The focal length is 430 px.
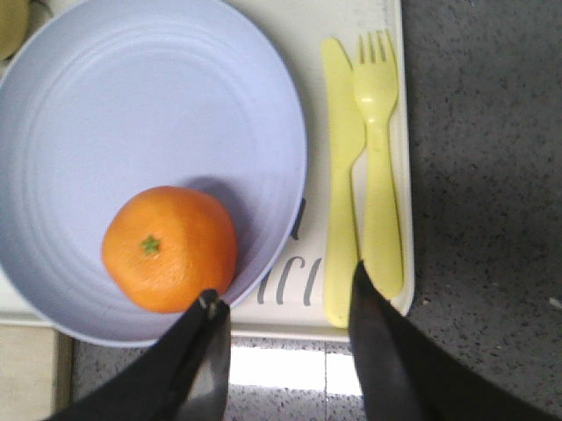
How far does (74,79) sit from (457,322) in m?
0.301

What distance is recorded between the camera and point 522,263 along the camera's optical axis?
23.7 centimetres

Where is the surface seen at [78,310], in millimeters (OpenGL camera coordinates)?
(-124, -68, -270)

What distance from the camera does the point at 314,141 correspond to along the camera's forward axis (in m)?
0.270

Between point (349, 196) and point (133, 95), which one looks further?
point (133, 95)

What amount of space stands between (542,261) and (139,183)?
9.76 inches

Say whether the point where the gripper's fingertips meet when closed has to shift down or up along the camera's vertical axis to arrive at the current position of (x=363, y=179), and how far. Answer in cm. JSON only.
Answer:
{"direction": "up", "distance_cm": 4.4}

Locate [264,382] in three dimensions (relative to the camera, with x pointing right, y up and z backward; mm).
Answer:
(-8, -109, -260)

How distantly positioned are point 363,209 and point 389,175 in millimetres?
24

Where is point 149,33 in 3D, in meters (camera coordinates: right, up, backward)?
(-0.090, 0.116, -0.304)

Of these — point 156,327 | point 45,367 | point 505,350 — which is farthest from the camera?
point 45,367

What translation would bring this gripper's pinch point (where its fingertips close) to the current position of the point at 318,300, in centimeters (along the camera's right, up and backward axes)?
(2.1, -2.7, -13.9)

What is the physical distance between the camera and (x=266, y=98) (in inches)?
10.98

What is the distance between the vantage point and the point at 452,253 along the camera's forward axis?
0.808 feet

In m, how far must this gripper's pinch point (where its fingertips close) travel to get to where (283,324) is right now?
0.145

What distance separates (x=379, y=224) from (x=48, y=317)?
204 millimetres

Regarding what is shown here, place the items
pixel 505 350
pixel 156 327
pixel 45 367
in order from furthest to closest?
pixel 45 367 → pixel 156 327 → pixel 505 350

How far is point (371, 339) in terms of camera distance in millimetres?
92

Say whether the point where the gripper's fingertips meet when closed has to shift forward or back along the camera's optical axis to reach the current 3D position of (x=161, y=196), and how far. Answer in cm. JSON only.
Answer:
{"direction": "forward", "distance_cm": 11.5}

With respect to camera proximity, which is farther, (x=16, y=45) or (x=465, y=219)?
(x=16, y=45)

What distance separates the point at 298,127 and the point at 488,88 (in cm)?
11.2

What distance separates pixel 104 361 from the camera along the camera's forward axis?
288 mm

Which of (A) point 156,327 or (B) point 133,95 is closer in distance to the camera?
(A) point 156,327

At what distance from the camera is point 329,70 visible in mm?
270

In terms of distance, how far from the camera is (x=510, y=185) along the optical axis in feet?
0.799

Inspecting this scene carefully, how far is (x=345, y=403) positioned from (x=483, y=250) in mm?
117

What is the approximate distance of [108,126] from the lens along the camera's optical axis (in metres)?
0.305
